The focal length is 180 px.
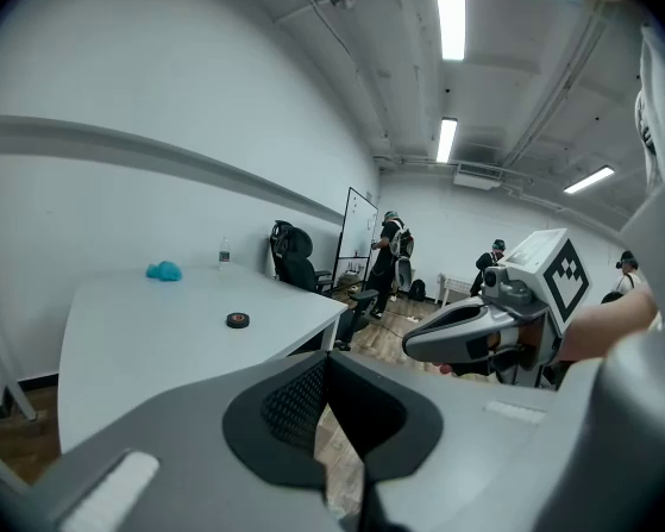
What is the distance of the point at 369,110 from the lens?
214.8 cm

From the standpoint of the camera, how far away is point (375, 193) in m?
4.010

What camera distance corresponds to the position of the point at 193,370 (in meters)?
0.290

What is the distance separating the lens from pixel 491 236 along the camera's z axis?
332.7cm

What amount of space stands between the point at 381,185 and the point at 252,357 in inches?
185.23

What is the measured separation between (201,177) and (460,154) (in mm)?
4141

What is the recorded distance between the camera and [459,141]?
2.404 m

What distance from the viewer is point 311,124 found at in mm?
1660

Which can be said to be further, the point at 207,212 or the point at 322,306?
the point at 207,212

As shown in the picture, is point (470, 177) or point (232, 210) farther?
point (470, 177)

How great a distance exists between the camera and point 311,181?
6.297 ft

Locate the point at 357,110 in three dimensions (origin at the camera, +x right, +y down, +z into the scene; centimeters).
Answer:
(39.0, -234.6, 219.7)

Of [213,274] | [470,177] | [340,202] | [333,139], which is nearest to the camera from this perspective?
[213,274]

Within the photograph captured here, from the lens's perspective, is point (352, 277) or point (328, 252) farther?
point (352, 277)

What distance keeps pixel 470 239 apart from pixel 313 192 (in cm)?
371.7

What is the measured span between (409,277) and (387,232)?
690 millimetres

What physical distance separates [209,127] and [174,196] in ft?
1.652

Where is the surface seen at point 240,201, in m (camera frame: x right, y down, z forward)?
(-0.759, -0.538, 1.348)

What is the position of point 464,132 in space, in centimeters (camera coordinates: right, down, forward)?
(216.2, -216.9, 214.9)

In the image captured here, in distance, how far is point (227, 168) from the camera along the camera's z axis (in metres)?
1.120

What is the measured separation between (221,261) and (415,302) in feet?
12.713

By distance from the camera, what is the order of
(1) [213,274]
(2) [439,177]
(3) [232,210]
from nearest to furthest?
(1) [213,274], (3) [232,210], (2) [439,177]

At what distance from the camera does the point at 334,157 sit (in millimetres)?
2223
